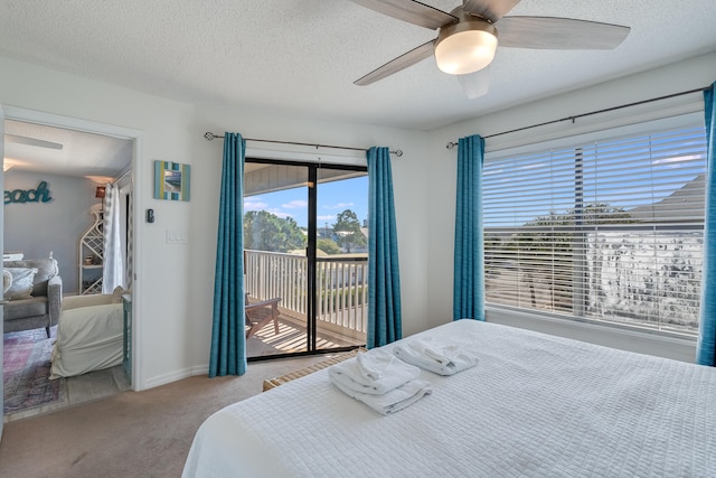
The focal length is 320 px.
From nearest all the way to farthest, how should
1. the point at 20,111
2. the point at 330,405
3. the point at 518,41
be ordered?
the point at 330,405, the point at 518,41, the point at 20,111

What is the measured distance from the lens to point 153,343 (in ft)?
8.79

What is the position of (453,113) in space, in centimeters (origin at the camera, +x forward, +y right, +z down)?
(311, 94, -123)

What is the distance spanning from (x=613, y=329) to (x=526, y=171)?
146 cm

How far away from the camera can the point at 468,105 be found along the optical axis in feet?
9.58

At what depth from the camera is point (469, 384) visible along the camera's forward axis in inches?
53.6

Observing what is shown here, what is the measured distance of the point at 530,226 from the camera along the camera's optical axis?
2895 millimetres

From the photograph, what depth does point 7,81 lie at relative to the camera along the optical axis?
210cm

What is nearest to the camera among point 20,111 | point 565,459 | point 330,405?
point 565,459

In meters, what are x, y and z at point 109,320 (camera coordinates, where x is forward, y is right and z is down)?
(2.92, -2.29, 0.75)

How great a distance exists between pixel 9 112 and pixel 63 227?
452 centimetres

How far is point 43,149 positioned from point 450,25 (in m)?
5.00

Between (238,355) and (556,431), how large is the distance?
2.56 meters

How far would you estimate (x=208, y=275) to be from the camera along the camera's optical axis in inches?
117

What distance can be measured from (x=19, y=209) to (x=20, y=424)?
477 centimetres

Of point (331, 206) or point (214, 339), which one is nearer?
point (214, 339)

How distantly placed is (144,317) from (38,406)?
2.84ft

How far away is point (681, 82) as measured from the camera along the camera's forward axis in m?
2.14

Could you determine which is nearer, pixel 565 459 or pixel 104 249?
pixel 565 459

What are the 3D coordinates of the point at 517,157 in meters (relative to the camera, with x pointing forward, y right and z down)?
(2.99, 1.50, -0.77)

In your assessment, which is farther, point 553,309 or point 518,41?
point 553,309

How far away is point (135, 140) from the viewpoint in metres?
2.60

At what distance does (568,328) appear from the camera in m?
2.64
